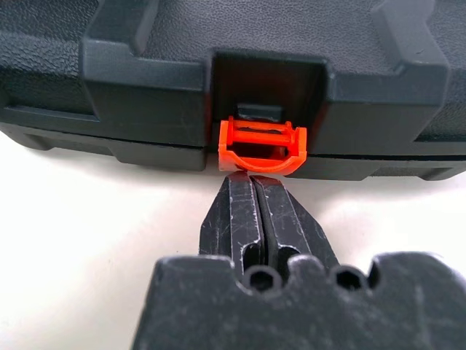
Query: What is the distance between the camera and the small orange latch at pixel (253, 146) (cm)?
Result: 10 cm
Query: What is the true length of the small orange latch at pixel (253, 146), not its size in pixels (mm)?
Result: 29 mm
